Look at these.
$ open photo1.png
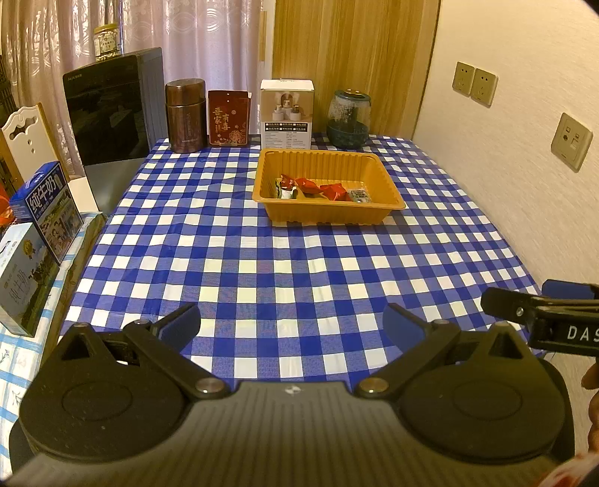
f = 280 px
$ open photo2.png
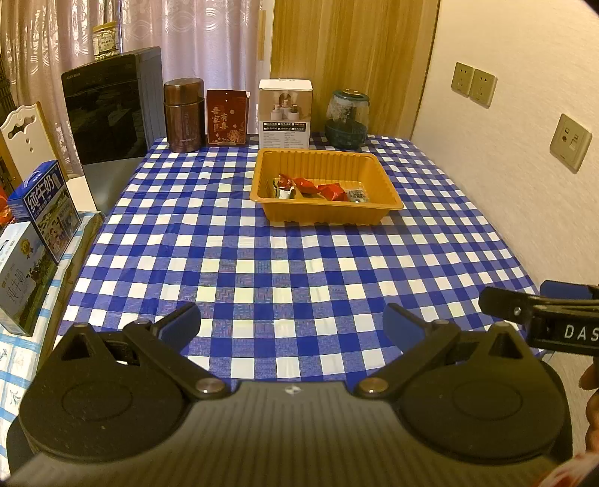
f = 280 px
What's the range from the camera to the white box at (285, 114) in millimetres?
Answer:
656
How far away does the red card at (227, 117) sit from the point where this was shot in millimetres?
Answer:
676
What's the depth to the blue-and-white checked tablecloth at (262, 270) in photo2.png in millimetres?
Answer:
427
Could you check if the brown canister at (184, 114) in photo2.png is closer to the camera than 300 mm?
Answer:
no
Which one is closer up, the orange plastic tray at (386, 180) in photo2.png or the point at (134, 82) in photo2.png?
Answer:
orange plastic tray at (386, 180) in photo2.png
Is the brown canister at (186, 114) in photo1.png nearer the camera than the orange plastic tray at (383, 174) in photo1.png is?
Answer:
no
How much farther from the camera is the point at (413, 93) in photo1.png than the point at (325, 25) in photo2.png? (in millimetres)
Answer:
166
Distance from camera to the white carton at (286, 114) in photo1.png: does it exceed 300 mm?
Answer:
yes
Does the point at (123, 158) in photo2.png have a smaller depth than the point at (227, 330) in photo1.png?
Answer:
no
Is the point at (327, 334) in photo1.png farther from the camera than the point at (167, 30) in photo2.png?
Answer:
no
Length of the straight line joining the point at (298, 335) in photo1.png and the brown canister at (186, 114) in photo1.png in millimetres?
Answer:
600
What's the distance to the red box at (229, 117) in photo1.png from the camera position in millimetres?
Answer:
677
